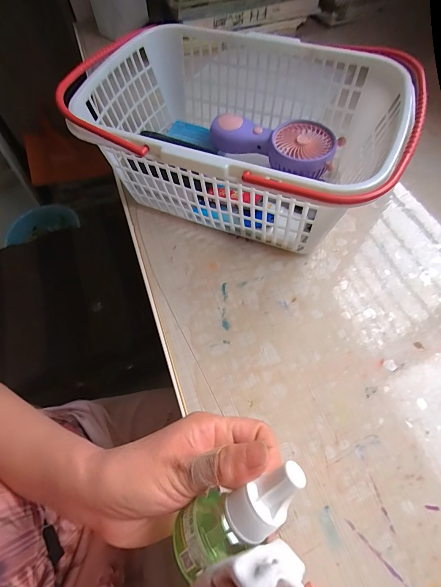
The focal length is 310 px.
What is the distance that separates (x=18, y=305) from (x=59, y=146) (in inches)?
20.49

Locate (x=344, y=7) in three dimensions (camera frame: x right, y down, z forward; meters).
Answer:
(0.198, -0.459, 0.492)

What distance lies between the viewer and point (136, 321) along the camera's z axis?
81.8cm

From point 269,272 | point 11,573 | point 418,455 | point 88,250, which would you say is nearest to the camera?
point 11,573

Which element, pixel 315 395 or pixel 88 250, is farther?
pixel 88 250

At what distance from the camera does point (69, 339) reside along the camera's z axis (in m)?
0.798

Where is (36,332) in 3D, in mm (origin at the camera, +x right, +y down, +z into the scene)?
(-452, 95, 773)

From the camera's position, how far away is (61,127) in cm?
87.4

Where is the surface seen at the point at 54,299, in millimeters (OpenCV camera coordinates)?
(-407, 14, 768)

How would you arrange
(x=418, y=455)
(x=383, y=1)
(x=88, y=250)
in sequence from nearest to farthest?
1. (x=418, y=455)
2. (x=383, y=1)
3. (x=88, y=250)

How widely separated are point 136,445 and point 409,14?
29.26 inches

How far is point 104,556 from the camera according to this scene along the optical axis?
0.308 m

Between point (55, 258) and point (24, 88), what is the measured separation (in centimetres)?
72.2

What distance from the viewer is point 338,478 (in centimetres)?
23.5

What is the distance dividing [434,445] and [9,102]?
1.558 meters

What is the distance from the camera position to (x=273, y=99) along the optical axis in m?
0.338

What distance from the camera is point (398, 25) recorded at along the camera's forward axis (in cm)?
52.6

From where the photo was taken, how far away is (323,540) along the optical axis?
8.64 inches

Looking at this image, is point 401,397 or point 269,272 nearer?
point 401,397

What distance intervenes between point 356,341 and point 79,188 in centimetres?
108.3

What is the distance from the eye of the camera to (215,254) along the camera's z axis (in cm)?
33.1

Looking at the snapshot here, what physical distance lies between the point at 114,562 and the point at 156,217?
1.157ft

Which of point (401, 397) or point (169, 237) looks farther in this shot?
point (169, 237)
